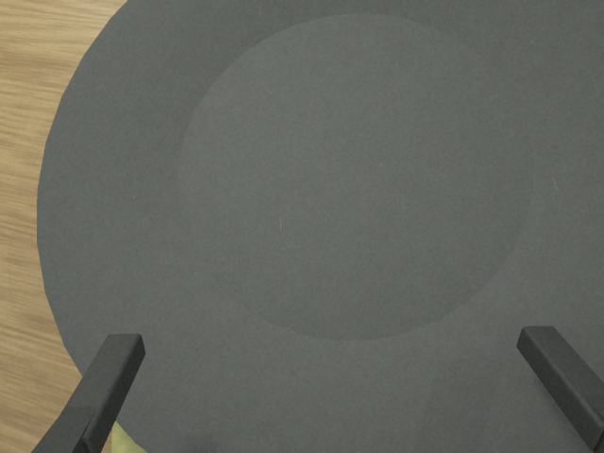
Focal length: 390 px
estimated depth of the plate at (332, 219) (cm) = 14.0
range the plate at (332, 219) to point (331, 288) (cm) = 2.5
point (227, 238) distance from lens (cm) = 14.4
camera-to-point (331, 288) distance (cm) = 13.3
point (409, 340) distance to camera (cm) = 12.5
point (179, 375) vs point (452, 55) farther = point (452, 55)
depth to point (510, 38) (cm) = 14.4
